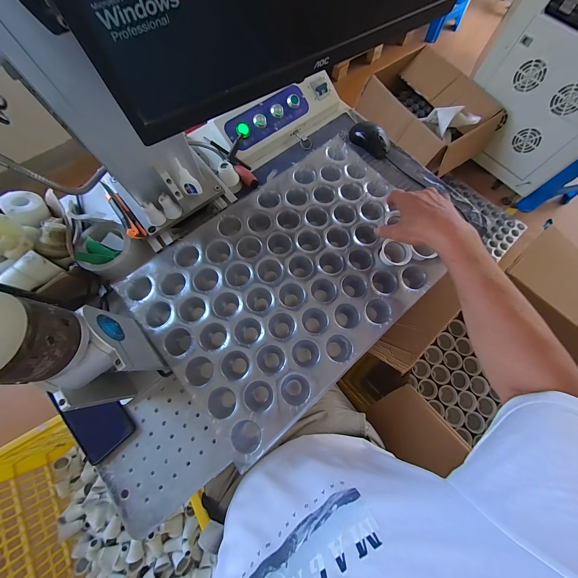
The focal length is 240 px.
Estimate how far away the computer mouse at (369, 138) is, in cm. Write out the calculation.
Opposite edges: (351, 127), (389, 152)
Physical size across the view ≈ 10.9 cm
Apparent size = √((389 − 351)² + (152 − 127)²) = 45 px
Distance from the camera = focal length × physical size ÷ apparent size = 240 × 10.9 ÷ 45 = 58.1 cm
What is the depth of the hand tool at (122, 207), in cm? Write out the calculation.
Opposite edges: (100, 181), (141, 239)
Physical size across the view ≈ 13.3 cm
Apparent size = √((141 − 100)² + (239 − 181)²) = 71 px
Distance from the camera = focal length × physical size ÷ apparent size = 240 × 13.3 ÷ 71 = 45.0 cm
